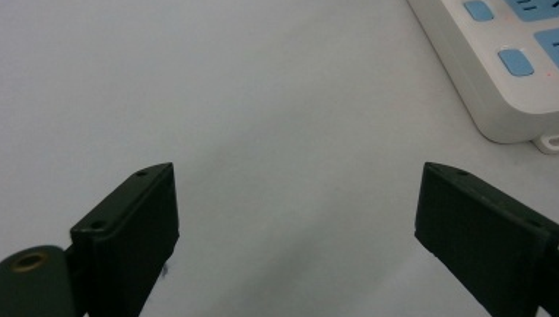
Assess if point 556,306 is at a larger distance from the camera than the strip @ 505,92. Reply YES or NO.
NO
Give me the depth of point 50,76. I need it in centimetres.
23.4 centimetres
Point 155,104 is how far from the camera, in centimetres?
21.1 centimetres
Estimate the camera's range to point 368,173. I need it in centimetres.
17.2 centimetres
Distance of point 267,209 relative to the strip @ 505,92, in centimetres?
13.1 centimetres
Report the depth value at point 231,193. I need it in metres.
0.173 metres
